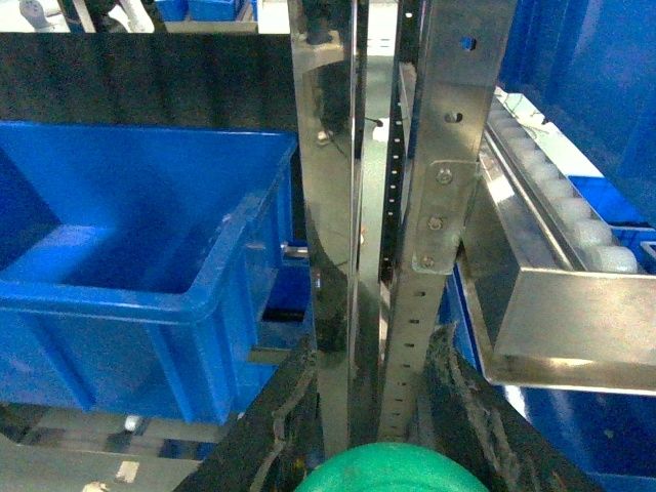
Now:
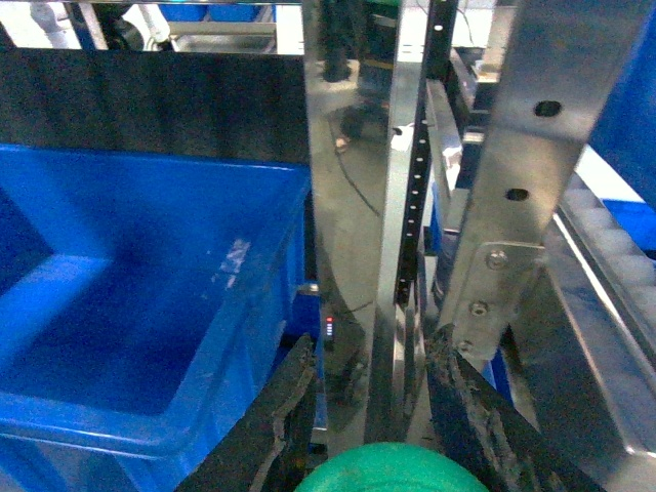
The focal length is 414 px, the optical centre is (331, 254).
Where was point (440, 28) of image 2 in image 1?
[410, 15]
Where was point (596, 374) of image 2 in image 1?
[509, 237]
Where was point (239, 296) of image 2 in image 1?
[238, 219]
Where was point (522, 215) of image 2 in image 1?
[459, 135]
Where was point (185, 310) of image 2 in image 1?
[186, 265]
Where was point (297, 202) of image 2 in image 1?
[285, 158]
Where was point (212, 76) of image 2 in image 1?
[206, 52]
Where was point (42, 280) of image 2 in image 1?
[53, 245]
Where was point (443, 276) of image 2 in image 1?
[406, 199]
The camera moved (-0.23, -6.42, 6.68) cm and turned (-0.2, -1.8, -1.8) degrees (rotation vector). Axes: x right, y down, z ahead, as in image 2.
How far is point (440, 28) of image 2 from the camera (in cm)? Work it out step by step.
In image 1: (410, 15)
Lens distortion: small
With the camera's turn undone = (410, 15) rotated by (0.2, 1.8, 1.8) degrees = (431, 14)
Shift in y = 14 − 28 = -14 px
Pixels from centre = 14 − 254 = -240 px
Depth = (focal length × move down − pixels from centre × move ahead) ÷ shift = (414 × (-6.42) − (-240) × 6.68) ÷ (-14) = (-2657.88 − (-1603.2)) ÷ (-14) = -1054.68 ÷ (-14) = 75.3 cm
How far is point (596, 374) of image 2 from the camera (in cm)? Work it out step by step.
In image 1: (509, 237)
Lens distortion: small
With the camera's turn undone = (509, 237) rotated by (0.2, 1.8, 1.8) degrees = (525, 241)
Shift in y = 241 − 374 = -133 px
Pixels from centre = 241 − 254 = -13 px
Depth = (focal length × move down − pixels from centre × move ahead) ÷ shift = (414 × (-6.42) − (-13) × 6.68) ÷ (-133) = (-2657.88 − (-86.84)) ÷ (-133) = -2571.04 ÷ (-133) = 19.3 cm
